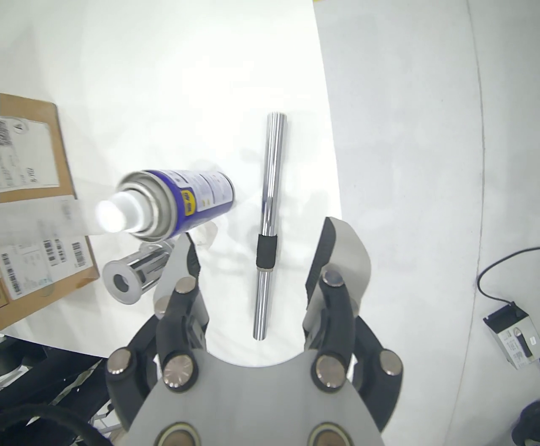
How far back from the lens is point (180, 228)?
A) 8cm
B) 31cm
C) 13cm
D) 20cm
Answer: C
Would you say the blue spray can at (190, 199) is behind the metal rod at (271, 186), depth-wise, from the camera's view?
A) No
B) Yes
Answer: A
What's the distance to the short chrome sleeve at (128, 273) from the camera position?
A) 33cm
B) 18cm
Answer: B
The bench at (168, 83) closer than 10cm to the lens?
A) No
B) Yes
Answer: A
what is distance of point (342, 118) to the camera
A) 148cm
B) 68cm
C) 326cm
D) 717cm
Answer: B
Find the distance between the blue spray can at (190, 199) and the short chrome sleeve at (128, 273).
A) 6cm
B) 3cm
C) 11cm
Answer: C
